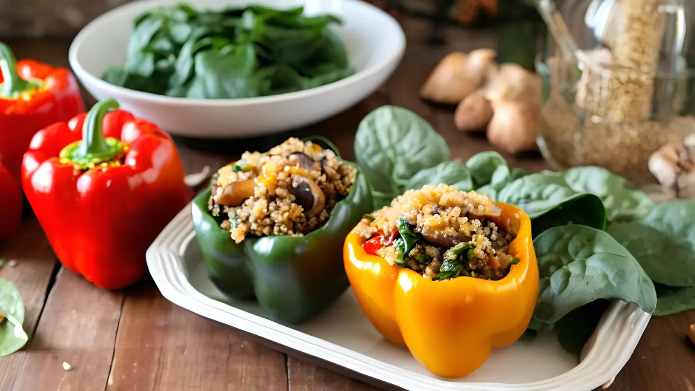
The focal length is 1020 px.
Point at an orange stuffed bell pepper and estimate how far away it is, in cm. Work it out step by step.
Location: (444, 277)
Edges: (349, 235), (532, 313)
Span in pixels = sqrt((532 - 349)^2 + (313 - 235)^2) = 199 px
Physical span: about 9.3 cm
Distance from the camera = focal length * physical span / span in pixels = 1020 * 9.3 / 199 = 47.7 cm
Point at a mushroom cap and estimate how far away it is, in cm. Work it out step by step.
Location: (308, 195)
Edges: (294, 174), (319, 213)
Span in pixels = sqrt((319 - 294)^2 + (213 - 174)^2) = 46 px
Physical span: about 2.3 cm
Distance from the camera = focal length * physical span / span in pixels = 1020 * 2.3 / 46 = 51.0 cm
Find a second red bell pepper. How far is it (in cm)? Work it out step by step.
Location: (104, 191)
Edges: (96, 104), (112, 287)
Span in pixels = sqrt((112 - 96)^2 + (287 - 104)^2) = 184 px
Physical span: about 10.0 cm
Distance from the camera = focal length * physical span / span in pixels = 1020 * 10.0 / 184 = 55.4 cm
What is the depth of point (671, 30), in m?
0.650
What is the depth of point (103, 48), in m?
0.746
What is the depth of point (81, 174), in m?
0.549
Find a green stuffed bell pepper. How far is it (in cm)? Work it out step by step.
Location: (276, 225)
Edges: (245, 298), (322, 149)
Span in pixels = sqrt((322 - 245)^2 + (298 - 149)^2) = 168 px
Physical span: about 8.4 cm
Distance from the camera = focal length * physical span / span in pixels = 1020 * 8.4 / 168 = 51.0 cm
